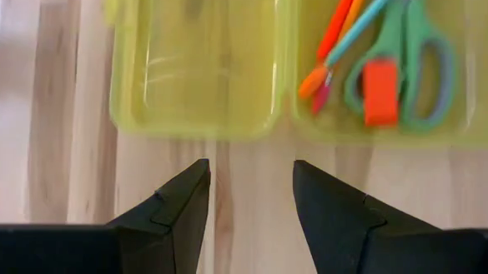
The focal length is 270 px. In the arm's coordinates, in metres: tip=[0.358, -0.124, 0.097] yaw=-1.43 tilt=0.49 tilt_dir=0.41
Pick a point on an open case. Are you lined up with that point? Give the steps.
Open case: at (204, 57)
Where the gripper would land: (264, 166)
Offset right in the picture ≈ -0.047 m
Offset up in the picture ≈ 0.089 m
Picture right, in the arm's axes = (cos(yaw), sin(yaw)) = (cos(-1.43), sin(-1.43)) = (0.140, -0.990)
Picture up, in the arm's axes = (-sin(yaw), cos(yaw)) = (0.990, 0.140)
Move = offset right · picture right + offset up · picture up = -0.047 · (0.140, -0.990) + 0.089 · (0.990, 0.140) = (0.082, 0.059) m
Goal = tip + move = (0.358, -0.124) + (0.082, 0.059) = (0.440, -0.065) m
Distance to move = √(0.082² + 0.059²) = 0.101 m
Lined up (within 0.02 m)? 0.101 ≥ 0.02, so no
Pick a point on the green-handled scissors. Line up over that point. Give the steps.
Green-handled scissors: at (404, 66)
Where the gripper would land: (264, 166)
Offset right in the picture ≈ 0.103 m
Offset up in the picture ≈ 0.071 m
Picture right, in the arm's axes = (cos(yaw), sin(yaw)) = (cos(-1.43), sin(-1.43)) = (0.140, -0.990)
Picture up, in the arm's axes = (-sin(yaw), cos(yaw)) = (0.990, 0.140)
Move = offset right · picture right + offset up · picture up = 0.103 · (0.140, -0.990) + 0.071 · (0.990, 0.140) = (0.085, -0.092) m
Goal = tip + move = (0.358, -0.124) + (0.085, -0.092) = (0.443, -0.216) m
Distance to move = √(0.085² + (-0.092)²) = 0.125 m
Already lined up (within 0.02 m)? 0.125 ≥ 0.02, so no
